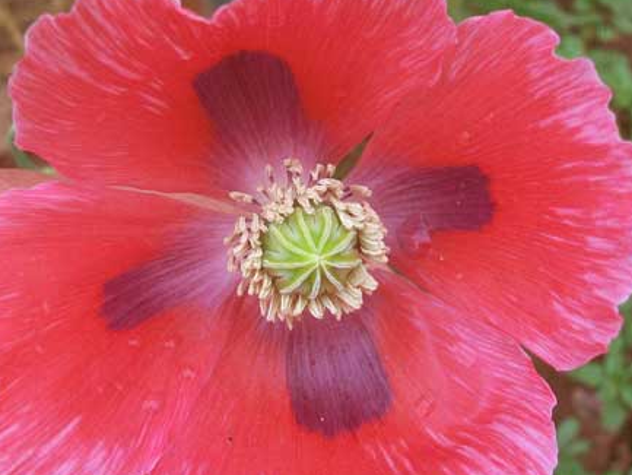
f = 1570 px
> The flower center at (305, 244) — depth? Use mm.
254 millimetres
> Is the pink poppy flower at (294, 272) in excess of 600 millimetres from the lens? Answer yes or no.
no
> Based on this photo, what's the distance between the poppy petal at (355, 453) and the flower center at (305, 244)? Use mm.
35 millimetres
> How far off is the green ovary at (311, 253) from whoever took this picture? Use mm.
253 millimetres
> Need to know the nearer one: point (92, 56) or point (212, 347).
point (92, 56)
